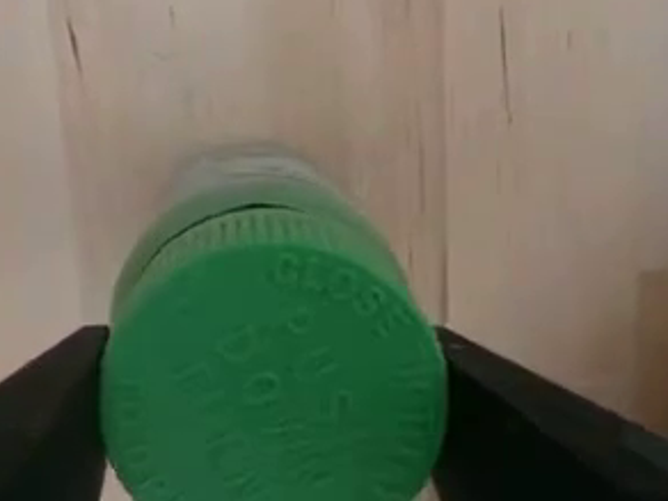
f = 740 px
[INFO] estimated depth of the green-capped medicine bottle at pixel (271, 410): 3.5 inches
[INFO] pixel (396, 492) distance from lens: 3.7 inches
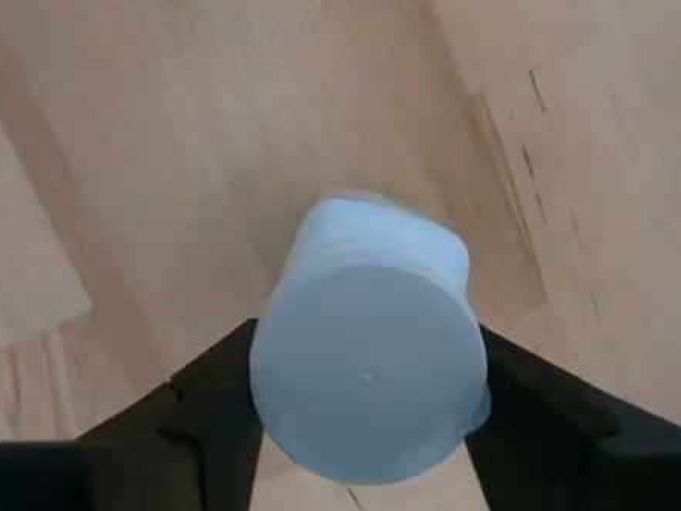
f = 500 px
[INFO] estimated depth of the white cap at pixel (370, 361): 3.1 inches
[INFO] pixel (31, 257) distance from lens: 6.2 inches
